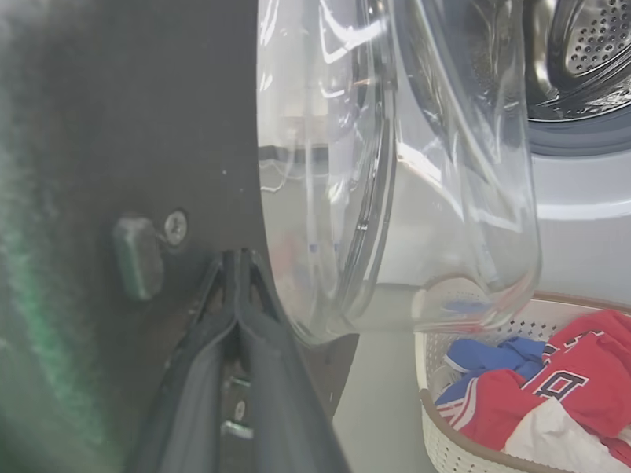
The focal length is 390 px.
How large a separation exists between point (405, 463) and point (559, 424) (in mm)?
198

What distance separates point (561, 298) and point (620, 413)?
0.148 meters

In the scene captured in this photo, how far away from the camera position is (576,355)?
48.4cm

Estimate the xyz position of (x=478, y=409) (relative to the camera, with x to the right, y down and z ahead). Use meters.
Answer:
(0.189, 0.204, 0.481)

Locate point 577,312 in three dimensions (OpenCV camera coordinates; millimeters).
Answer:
(340, 100, 550)

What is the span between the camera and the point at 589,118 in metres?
0.501

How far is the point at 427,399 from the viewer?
17.22 inches

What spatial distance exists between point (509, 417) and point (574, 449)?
2.70 inches

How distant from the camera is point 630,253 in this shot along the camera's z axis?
55.4 centimetres

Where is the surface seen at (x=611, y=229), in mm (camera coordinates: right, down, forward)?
(374, -10, 537)

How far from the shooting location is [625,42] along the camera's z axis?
2.294 feet

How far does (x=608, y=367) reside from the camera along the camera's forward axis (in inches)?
18.56

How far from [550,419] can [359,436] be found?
242 mm

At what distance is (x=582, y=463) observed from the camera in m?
0.439

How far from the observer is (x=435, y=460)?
0.488 metres

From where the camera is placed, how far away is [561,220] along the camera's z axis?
544mm

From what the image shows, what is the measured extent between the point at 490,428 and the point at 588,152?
347mm

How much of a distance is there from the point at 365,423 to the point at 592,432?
269 mm
